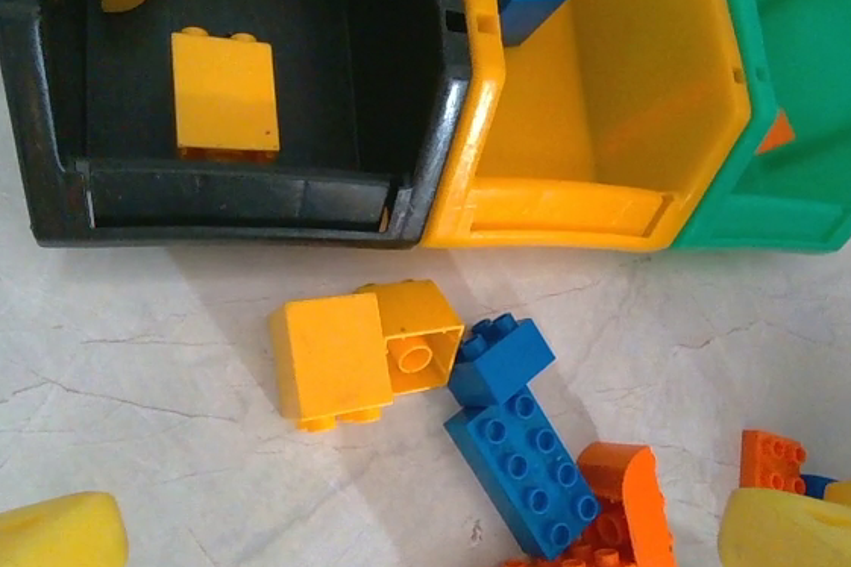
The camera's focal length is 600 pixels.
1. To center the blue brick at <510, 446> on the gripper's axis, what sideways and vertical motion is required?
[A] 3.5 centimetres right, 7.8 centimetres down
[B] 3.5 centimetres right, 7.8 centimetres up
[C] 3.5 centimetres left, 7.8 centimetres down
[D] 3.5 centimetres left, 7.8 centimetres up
A
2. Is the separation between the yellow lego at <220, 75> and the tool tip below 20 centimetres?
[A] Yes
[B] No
A
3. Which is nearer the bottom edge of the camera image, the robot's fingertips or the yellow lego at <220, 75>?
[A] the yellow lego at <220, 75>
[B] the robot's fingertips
B
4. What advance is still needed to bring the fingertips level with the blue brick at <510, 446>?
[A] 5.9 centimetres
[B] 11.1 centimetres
B
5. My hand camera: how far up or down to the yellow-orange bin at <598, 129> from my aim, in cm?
1.9 centimetres up.
